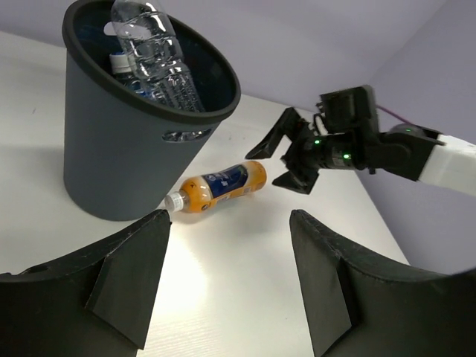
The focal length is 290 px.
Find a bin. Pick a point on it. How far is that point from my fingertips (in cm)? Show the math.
Where the fingertips would meet: pixel (228, 214), depth: about 14.9 cm
Bin: pixel (124, 161), depth: about 30.3 cm
Forward = object depth - fingertip depth = 30.3 - 14.9 = 15.4 cm
Right of the fingertips: about -11.5 cm
Down from the fingertips: about -3.8 cm
Total distance = sqrt(forward^2 + right^2 + down^2) = sqrt(15.4^2 + (-11.5)^2 + (-3.8)^2) = 19.6 cm
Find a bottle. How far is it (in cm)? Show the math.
Position in the image: (201, 193)
Edge pixels: (211, 173), (219, 202)
Size in pixels = sqrt((219 - 211)^2 + (202 - 173)^2) = 30 px
True size: about 5.2 cm
Depth = focal length * true size / size in pixels = 290 * 5.2 / 30 = 50.3 cm
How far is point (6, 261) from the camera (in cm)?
33.9
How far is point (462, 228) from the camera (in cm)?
72.9
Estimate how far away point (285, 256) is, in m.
0.562
